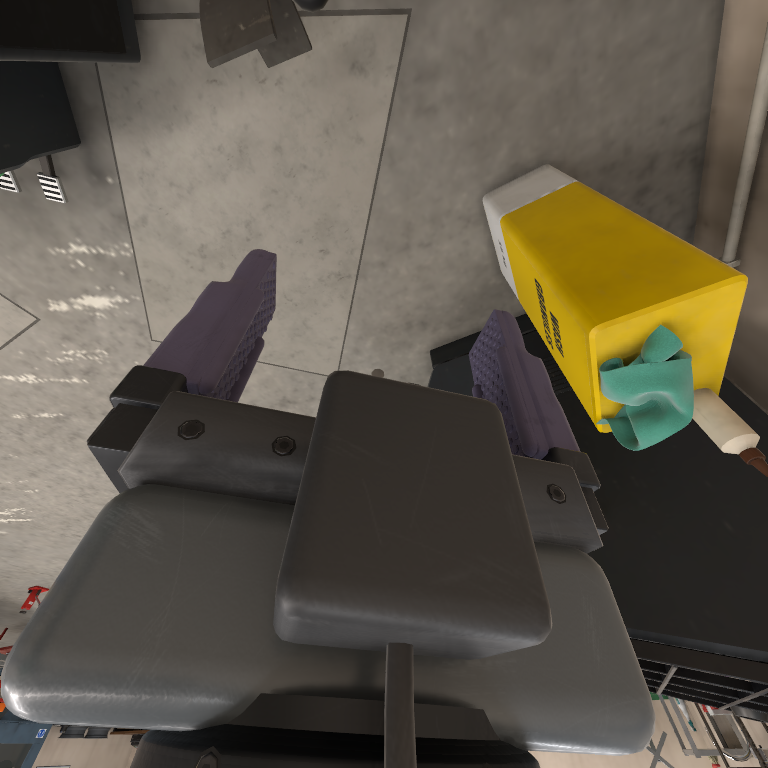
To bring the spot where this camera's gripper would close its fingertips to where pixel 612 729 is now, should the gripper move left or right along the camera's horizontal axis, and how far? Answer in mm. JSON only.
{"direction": "right", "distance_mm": 35}

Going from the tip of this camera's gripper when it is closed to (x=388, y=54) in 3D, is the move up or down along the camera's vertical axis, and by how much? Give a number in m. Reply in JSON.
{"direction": "up", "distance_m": 0.755}

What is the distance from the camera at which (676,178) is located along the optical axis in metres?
1.00

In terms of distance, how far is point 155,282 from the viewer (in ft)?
3.93

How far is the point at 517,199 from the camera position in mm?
899

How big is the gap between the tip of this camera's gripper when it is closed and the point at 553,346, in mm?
747

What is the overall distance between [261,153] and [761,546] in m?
1.42

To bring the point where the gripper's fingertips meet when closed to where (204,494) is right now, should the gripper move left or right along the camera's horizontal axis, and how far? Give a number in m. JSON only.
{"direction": "left", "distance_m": 0.031}

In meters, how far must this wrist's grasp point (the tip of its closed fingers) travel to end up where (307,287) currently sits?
1.14

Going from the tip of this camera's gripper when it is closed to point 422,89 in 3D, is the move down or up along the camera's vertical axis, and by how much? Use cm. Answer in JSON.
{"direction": "up", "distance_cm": 71.1}

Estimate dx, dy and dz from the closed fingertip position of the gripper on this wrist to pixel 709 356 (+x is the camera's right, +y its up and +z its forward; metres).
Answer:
(0.516, 0.009, 0.384)

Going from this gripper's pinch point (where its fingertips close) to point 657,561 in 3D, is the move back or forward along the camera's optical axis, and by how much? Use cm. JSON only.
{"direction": "forward", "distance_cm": 50.6}

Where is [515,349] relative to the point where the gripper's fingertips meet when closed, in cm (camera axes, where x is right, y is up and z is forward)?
(5.2, -2.1, -2.3)

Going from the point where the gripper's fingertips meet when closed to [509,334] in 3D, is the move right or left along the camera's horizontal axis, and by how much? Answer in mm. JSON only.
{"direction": "right", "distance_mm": 52}

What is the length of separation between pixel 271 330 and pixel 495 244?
0.87 meters

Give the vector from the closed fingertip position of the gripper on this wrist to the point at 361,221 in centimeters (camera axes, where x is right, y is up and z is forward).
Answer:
(-7.0, 47.7, 91.6)

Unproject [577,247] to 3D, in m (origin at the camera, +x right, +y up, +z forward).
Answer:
(0.368, 0.260, 0.647)

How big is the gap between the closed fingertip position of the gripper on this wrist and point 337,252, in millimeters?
1073

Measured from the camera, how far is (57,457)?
189.5 centimetres

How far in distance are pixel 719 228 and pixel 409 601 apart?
4.826 feet
